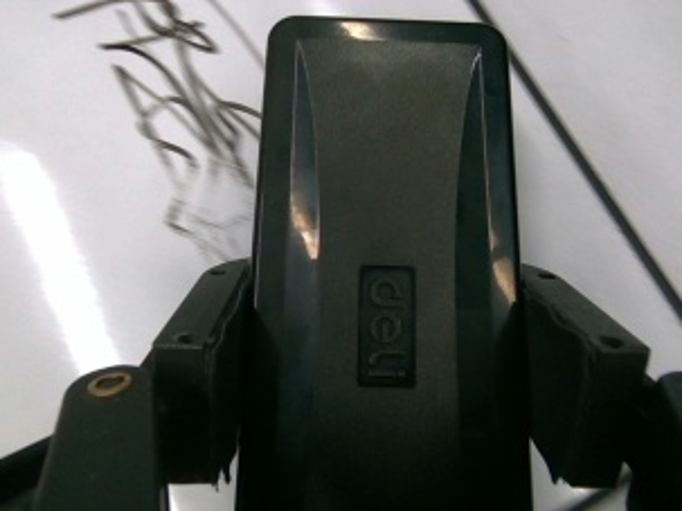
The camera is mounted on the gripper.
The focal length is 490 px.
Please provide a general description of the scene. A black rectangular object with rounded corners and an embossed "deli" logo is positioned between two dark gripper fingers. Beneath it is a glossy white surface with a bright reflection and a dark diagonal line. Several thin, dark, wavy strands or marks are visible at the upper left.
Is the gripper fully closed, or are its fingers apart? The gripper is not fully closed, as its fingers are apart on either side of an object.
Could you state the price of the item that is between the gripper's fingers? The price of the item cannot be determined from the photograph.
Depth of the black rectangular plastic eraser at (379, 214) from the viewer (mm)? 82
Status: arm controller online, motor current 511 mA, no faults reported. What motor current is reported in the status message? The reported motor current is 511 mA.
